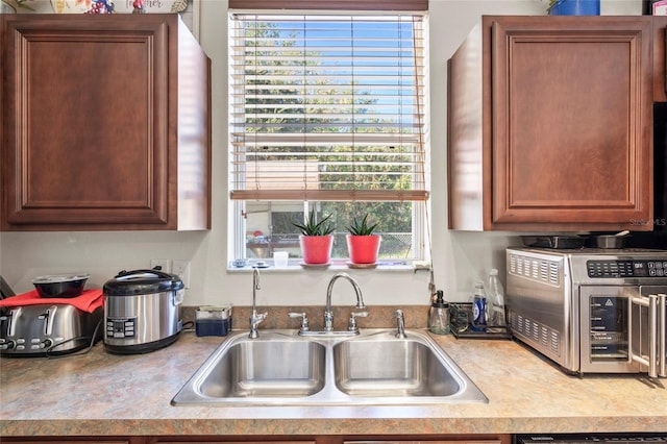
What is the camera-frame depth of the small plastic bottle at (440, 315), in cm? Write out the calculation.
Edge pixels: (439, 289), (439, 334)
True size across the line of sight ≈ 20.1 cm
Apparent size = 334 - 289 = 45 px
Focal length ≈ 330 px
Distance = focal length * true size / apparent size = 330 * 20.1 / 45 = 147.4 cm
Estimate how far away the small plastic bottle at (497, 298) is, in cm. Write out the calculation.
Edge pixels: (495, 268), (497, 329)
True size across the line of sight ≈ 27.6 cm
Apparent size = sqrt((497 - 495)^2 + (329 - 268)^2) = 61 px
Distance = focal length * true size / apparent size = 330 * 27.6 / 61 = 149.3 cm
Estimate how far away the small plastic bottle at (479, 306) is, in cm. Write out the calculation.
Edge pixels: (480, 282), (479, 331)
True size across the line of sight ≈ 22.0 cm
Apparent size = sqrt((480 - 479)^2 + (331 - 282)^2) = 49 px
Distance = focal length * true size / apparent size = 330 * 22.0 / 49 = 148.2 cm
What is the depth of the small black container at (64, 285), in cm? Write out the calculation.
Edge pixels: (32, 282), (88, 280)
True size across the line of sight ≈ 22.3 cm
Apparent size = sqrt((88 - 32)^2 + (282 - 280)^2) = 56 px
Distance = focal length * true size / apparent size = 330 * 22.3 / 56 = 131.4 cm
